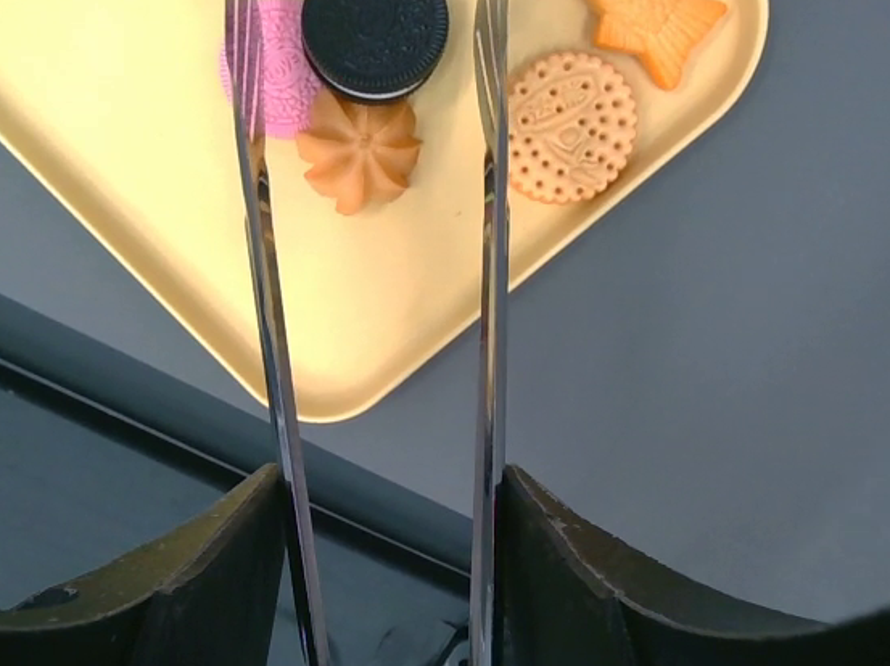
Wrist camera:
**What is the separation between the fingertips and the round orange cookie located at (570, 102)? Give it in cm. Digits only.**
13.9

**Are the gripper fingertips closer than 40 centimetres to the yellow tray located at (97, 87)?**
Yes

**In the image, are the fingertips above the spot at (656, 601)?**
Yes

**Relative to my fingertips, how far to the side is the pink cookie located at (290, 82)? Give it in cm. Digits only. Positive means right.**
-3.6

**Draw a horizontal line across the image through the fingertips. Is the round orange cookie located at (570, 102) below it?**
No

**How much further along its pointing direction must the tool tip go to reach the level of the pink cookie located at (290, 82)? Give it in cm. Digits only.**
13.8

